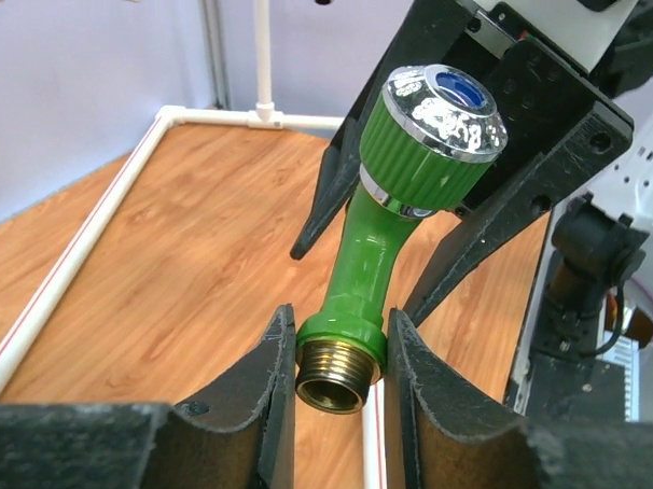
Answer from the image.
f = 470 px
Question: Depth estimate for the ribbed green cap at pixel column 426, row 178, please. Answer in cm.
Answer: 12.7 centimetres.

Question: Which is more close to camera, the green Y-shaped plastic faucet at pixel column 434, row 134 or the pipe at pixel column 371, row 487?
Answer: The green Y-shaped plastic faucet.

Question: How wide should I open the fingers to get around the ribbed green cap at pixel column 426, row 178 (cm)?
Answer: 3.5 centimetres.

